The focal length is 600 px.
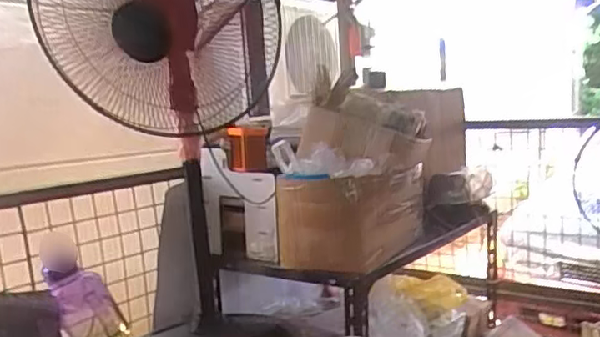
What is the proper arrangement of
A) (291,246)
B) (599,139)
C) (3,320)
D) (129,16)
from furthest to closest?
(599,139) > (291,246) > (3,320) > (129,16)

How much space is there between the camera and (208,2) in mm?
1167

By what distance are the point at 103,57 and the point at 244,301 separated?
87.6 cm

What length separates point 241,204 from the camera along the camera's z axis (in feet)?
4.790

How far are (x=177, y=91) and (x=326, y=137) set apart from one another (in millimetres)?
360

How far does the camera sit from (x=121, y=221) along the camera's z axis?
4.639ft

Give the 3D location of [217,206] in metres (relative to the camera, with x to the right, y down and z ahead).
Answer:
(-0.204, 0.097, 1.513)

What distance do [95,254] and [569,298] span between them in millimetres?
1454

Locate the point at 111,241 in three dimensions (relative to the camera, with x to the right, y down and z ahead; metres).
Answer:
(-0.429, 0.170, 1.401)

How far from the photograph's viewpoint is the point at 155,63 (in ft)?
3.250

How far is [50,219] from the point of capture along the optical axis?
1287 mm

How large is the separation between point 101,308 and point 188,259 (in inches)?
11.00

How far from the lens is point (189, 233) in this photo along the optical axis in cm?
148.1

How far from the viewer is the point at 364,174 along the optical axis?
129.3 centimetres

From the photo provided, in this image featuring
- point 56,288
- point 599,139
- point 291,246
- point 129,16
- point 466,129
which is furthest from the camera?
point 466,129

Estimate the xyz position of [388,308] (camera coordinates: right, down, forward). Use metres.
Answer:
(0.212, 0.335, 1.402)

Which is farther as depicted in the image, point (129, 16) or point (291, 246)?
point (291, 246)

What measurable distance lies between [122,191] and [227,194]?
0.788 ft

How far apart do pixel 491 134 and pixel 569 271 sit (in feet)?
3.263

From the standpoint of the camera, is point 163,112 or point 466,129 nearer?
point 163,112

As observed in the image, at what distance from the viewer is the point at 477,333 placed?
5.871ft

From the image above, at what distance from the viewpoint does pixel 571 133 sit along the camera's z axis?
184.1cm
